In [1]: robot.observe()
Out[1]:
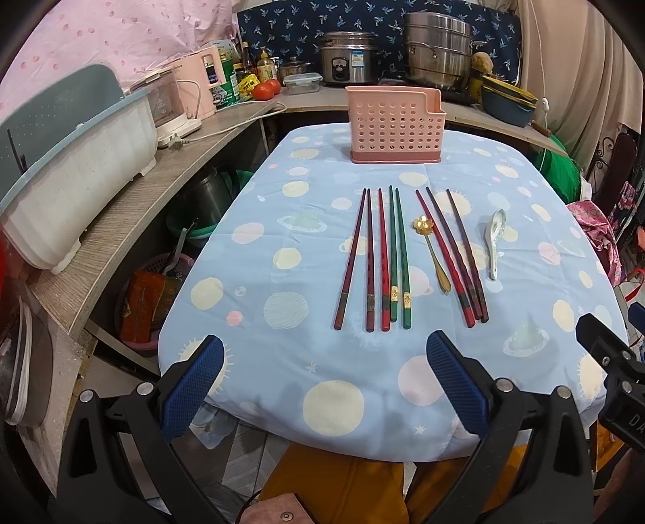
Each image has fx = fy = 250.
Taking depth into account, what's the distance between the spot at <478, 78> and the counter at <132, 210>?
125.5 cm

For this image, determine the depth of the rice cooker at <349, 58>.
Approximately 71.9 cm.

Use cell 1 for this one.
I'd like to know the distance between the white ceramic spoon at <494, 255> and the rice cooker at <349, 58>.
Approximately 90.8 cm.

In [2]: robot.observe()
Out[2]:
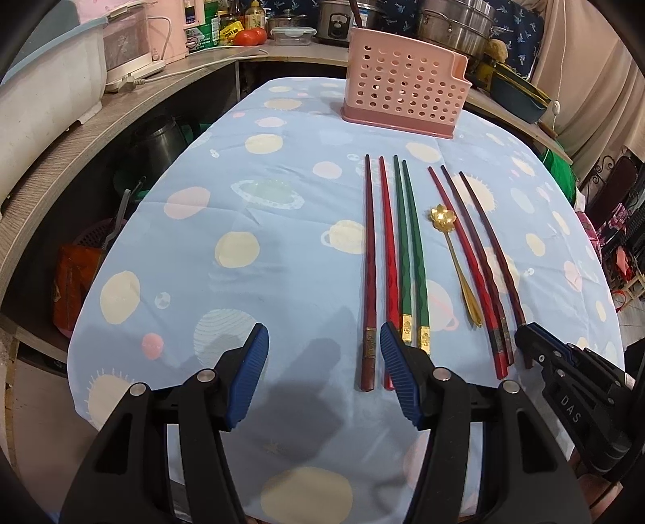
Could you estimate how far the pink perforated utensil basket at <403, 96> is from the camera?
Approximately 27.7 cm.

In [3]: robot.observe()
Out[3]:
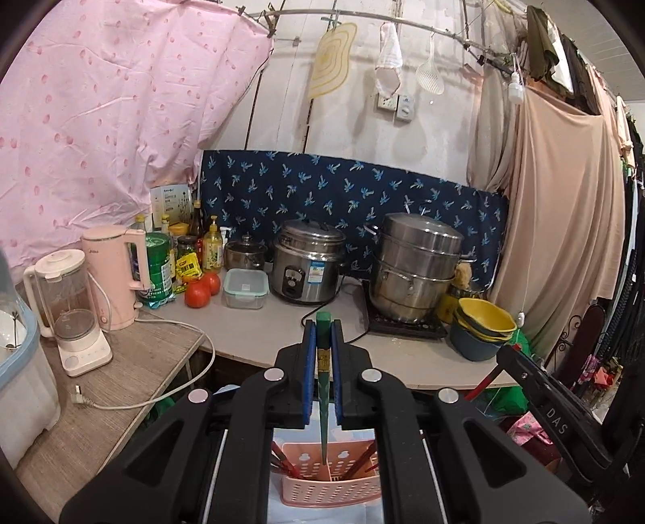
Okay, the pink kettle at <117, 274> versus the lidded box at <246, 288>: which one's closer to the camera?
The pink kettle is in front.

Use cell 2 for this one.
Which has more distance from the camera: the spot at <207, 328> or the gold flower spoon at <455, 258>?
The gold flower spoon at <455, 258>, by depth.

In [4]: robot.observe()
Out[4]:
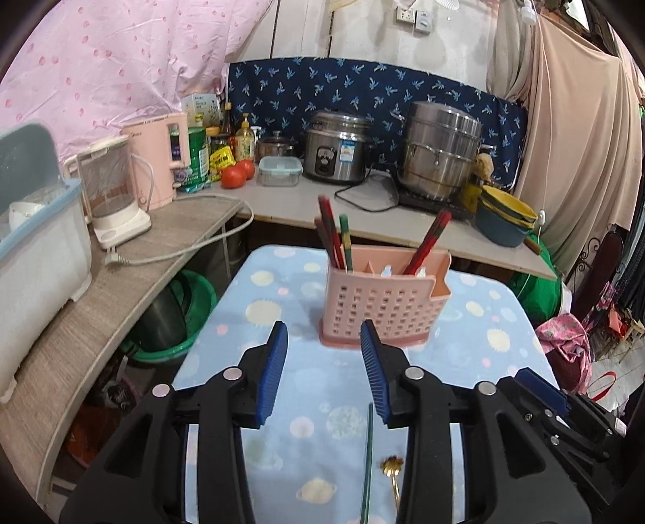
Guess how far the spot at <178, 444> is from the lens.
5.1 cm or so.

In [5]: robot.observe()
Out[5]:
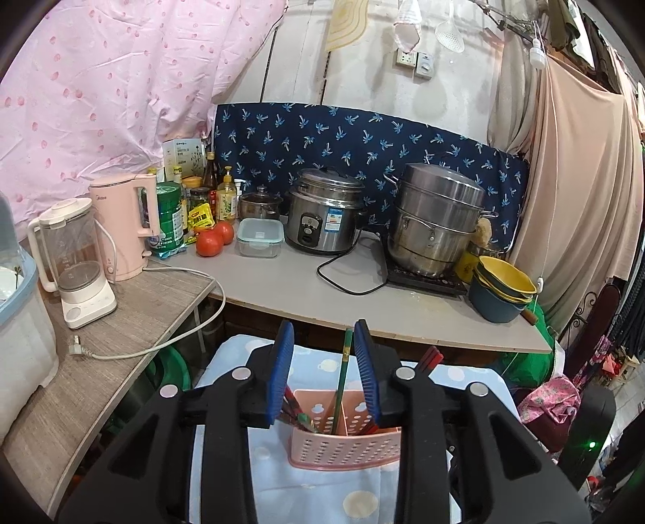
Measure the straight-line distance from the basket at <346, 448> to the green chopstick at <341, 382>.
It comes to 8.6 cm.

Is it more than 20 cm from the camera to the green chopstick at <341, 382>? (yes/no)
yes

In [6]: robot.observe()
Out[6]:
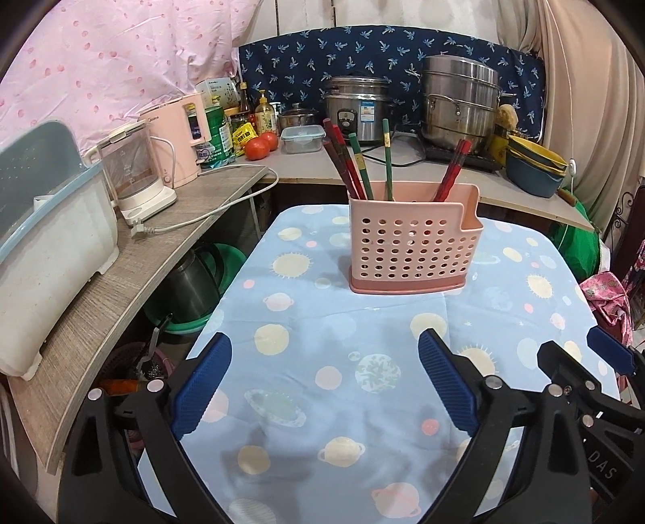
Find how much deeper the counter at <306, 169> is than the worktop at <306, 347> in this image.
About 36.1 cm further away.

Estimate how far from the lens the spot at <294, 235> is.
Roughly 48.2 cm from the viewpoint.

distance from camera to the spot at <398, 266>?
I'd estimate 31.9 cm.

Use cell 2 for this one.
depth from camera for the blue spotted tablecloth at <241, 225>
Estimated at 19.4 cm.

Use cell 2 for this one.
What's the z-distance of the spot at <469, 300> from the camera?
The depth is 16.9 cm.

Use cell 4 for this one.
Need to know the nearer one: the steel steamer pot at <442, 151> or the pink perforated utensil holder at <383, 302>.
The pink perforated utensil holder sits closer.

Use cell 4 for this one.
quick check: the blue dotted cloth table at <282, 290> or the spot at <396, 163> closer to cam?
That's the blue dotted cloth table at <282, 290>.

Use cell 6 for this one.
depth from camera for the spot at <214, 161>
Roughly 70.9 cm from the viewpoint.

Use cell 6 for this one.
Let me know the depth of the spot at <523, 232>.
The camera is 44.8 cm from the spot at <523, 232>.

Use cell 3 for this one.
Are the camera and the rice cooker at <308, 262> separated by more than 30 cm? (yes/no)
yes

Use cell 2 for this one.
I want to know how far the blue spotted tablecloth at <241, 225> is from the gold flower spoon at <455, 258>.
Close to 18.4 cm.

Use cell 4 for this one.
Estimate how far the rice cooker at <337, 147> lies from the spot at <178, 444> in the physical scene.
They're about 85.5 cm apart.

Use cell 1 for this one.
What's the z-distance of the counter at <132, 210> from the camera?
The counter at <132, 210> sits about 31.4 cm away.

